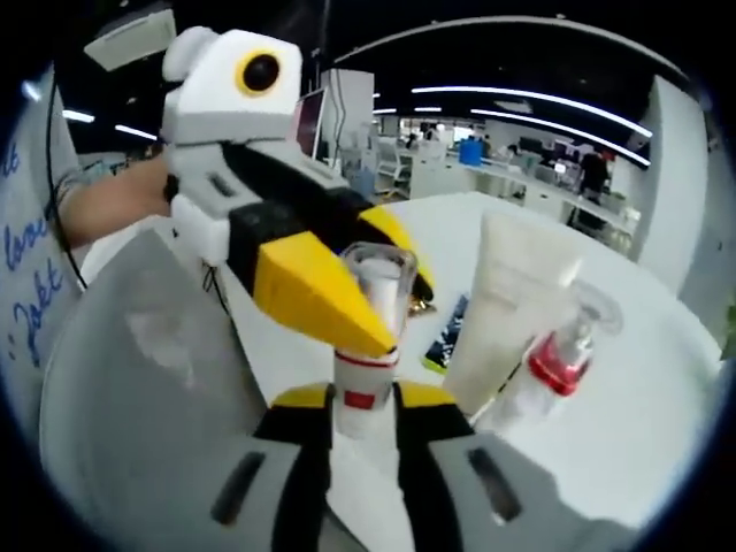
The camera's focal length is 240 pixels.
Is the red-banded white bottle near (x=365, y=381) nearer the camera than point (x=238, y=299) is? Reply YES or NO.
YES.
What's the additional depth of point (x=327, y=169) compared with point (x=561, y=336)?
1.5 in.
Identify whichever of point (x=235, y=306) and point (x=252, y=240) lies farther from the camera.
Point (x=235, y=306).
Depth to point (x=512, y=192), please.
135.6 in.
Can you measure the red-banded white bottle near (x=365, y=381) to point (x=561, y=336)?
4.1 in.
